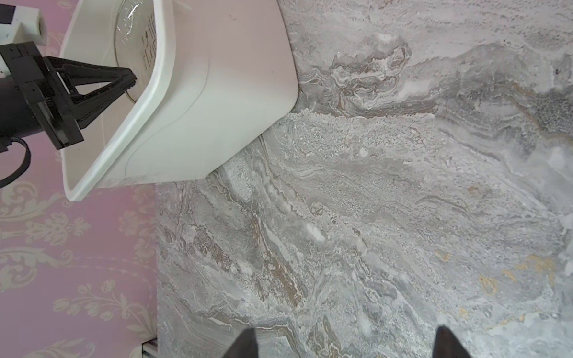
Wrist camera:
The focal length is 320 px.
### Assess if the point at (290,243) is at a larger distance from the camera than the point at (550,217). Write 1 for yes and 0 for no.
1

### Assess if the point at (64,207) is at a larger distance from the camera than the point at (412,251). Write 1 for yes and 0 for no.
1

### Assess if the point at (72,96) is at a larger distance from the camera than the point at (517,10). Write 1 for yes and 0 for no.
1

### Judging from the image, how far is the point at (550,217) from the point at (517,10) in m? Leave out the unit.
0.157

